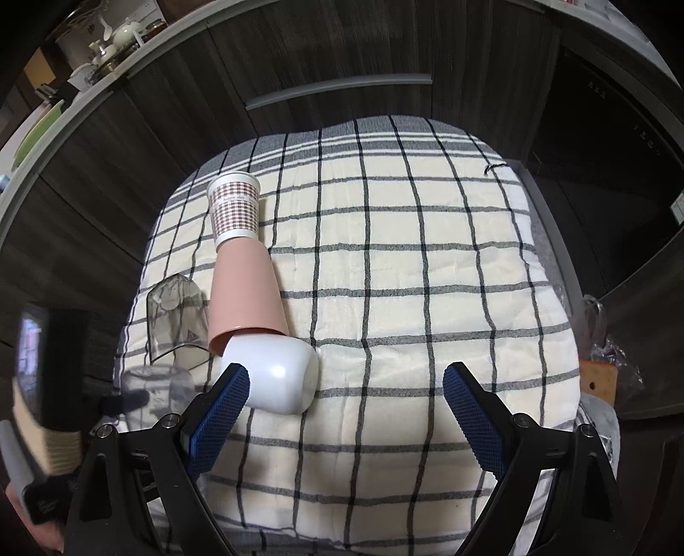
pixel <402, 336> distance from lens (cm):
24
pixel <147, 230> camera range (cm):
71
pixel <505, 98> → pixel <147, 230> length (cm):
130
